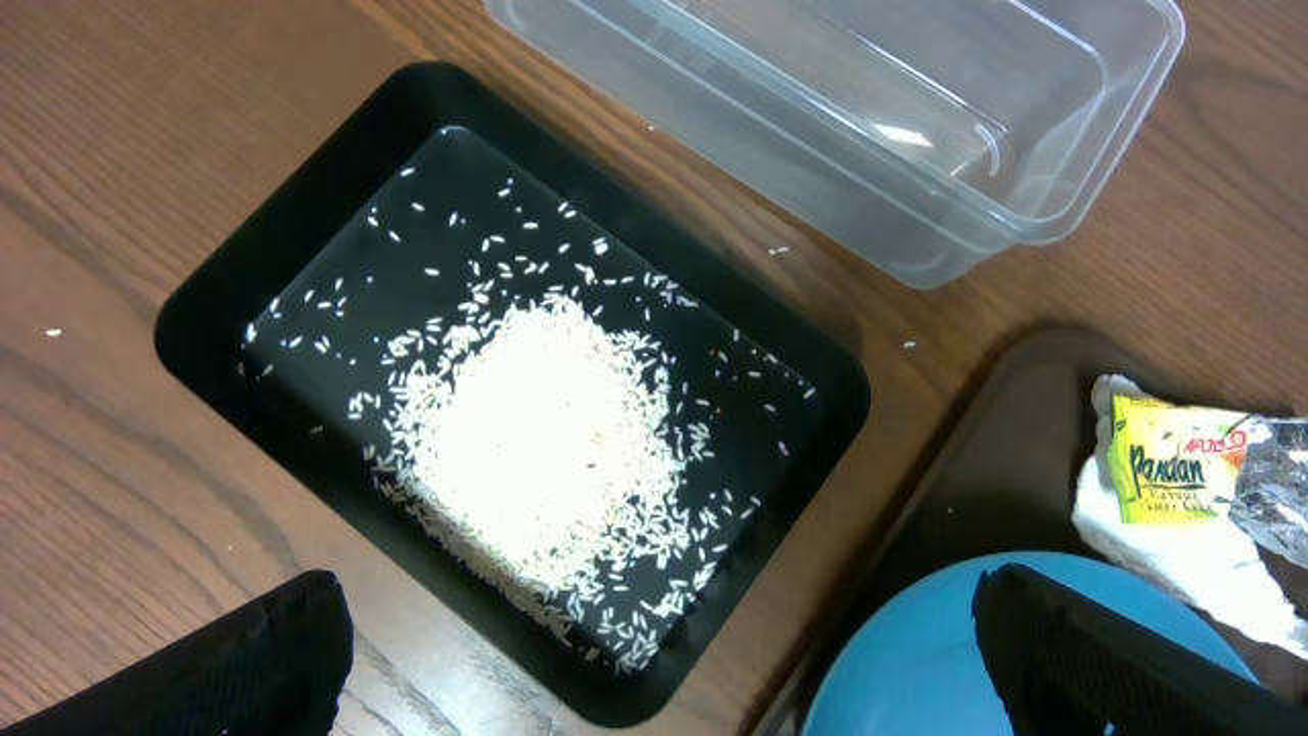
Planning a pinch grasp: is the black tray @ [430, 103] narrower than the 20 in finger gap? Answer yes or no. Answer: yes
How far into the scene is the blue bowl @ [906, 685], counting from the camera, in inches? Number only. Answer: 11.5
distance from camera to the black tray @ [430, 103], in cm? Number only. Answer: 33.1
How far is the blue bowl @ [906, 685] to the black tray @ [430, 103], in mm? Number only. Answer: 356
